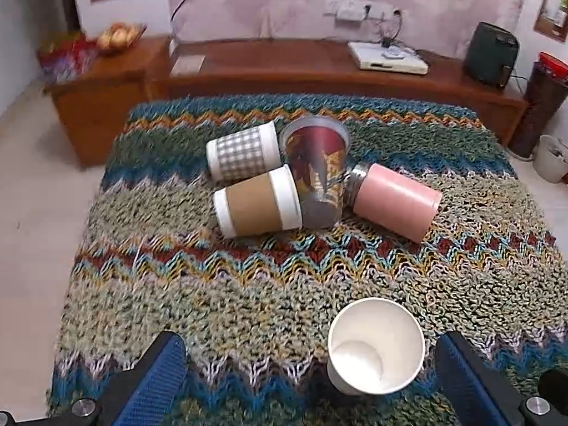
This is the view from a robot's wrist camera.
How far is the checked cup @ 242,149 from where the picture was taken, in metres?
roughly 0.390 metres

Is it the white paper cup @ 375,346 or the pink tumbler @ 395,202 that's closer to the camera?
the white paper cup

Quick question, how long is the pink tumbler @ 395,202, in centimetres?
roughly 10.4 centimetres

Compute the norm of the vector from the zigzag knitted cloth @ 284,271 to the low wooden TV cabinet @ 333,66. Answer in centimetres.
roughly 122.2 centimetres

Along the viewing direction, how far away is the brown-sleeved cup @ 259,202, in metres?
roughly 0.340 metres

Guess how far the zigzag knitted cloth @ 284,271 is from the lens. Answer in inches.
roughly 14.1 inches

